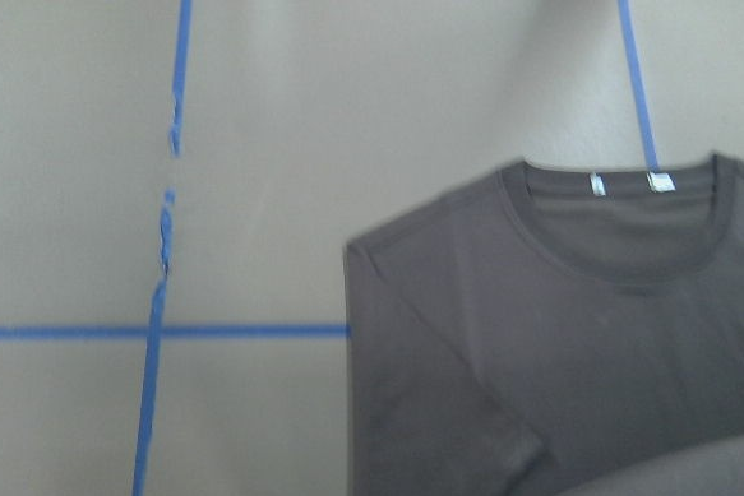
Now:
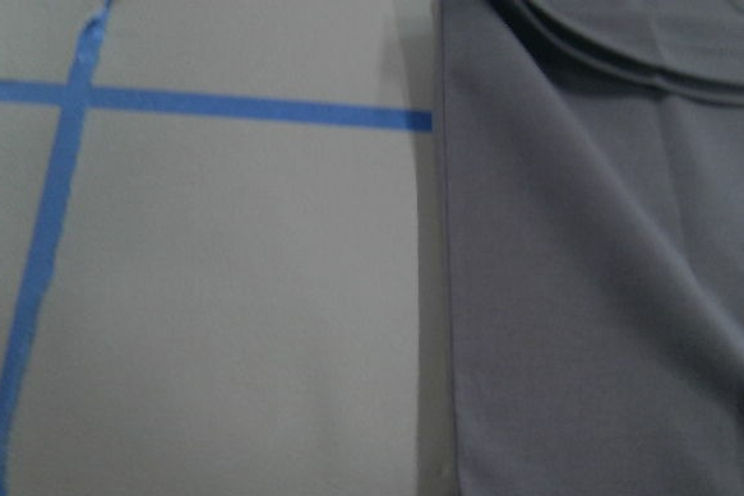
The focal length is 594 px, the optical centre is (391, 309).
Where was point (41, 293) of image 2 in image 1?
[148, 443]
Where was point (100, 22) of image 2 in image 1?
[162, 286]
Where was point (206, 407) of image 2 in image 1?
out of view
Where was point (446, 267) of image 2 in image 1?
[350, 413]
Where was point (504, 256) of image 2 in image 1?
[381, 405]
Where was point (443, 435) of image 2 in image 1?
out of view
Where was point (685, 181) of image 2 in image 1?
[482, 353]
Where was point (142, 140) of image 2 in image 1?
[190, 355]
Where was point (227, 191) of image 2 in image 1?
[236, 380]
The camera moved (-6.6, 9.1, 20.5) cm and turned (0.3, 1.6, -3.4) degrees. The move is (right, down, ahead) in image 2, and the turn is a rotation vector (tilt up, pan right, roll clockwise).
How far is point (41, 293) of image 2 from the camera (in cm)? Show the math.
In image 1: (148, 443)
Lens distortion: small
Corrected for the turn = (148, 443) rotated by (-0.3, -1.6, 3.4) degrees = (120, 433)
Parallax in y = 433 - 293 = 140 px
Pixels from centre = 433 - 309 = 124 px
Depth = (focal length * move down - pixels from centre * move ahead) / parallax = (594 * 9.1 - 124 * 20.5) / 140 = (5405.4 - 2542) / 140 = 2863.4 / 140 = 20.5 cm
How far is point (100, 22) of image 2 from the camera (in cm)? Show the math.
In image 1: (162, 286)
Lens distortion: small
Corrected for the turn = (162, 286) rotated by (-0.3, -1.6, 3.4) degrees = (145, 275)
Parallax in y = 275 - 22 = 253 px
Pixels from centre = 275 - 309 = -34 px
Depth = (focal length * move down - pixels from centre * move ahead) / parallax = (594 * 9.1 - (-34) * 20.5) / 253 = (5405.4 - (-697)) / 253 = 6102.4 / 253 = 24.1 cm
